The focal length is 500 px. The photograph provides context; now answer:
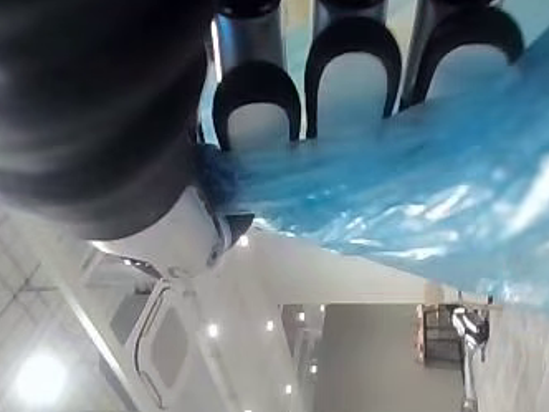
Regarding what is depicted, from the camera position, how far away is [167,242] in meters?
0.104

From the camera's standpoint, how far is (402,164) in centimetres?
10.4

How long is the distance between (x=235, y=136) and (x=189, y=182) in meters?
0.015

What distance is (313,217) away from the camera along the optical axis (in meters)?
0.111

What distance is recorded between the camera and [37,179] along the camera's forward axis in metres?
0.069

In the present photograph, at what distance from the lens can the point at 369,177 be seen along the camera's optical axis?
0.344 ft

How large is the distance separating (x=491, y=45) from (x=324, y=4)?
0.031m

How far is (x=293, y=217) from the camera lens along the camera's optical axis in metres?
0.112

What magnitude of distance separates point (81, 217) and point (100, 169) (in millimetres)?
15

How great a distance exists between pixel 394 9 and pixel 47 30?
8.0cm

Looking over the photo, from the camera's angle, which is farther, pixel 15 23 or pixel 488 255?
pixel 488 255

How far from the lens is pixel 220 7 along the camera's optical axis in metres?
0.089

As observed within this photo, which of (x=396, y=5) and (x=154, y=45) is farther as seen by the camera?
(x=396, y=5)

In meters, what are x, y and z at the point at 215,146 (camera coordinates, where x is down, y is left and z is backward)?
(-0.013, 0.013, -0.106)

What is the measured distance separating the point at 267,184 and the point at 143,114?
0.044 meters

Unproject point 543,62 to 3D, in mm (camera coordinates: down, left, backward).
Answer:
(-26, -49, -97)

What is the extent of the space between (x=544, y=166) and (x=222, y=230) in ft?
0.220

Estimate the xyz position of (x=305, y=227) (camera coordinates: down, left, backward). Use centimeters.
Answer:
(0.5, -0.7, -11.4)

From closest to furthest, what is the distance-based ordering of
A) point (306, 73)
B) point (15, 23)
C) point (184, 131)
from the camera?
1. point (15, 23)
2. point (184, 131)
3. point (306, 73)

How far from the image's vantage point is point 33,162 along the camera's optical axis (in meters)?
0.065

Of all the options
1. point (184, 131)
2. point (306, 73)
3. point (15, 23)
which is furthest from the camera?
point (306, 73)

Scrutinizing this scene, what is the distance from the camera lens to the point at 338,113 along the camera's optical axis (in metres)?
0.103

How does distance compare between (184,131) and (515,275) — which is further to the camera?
(515,275)
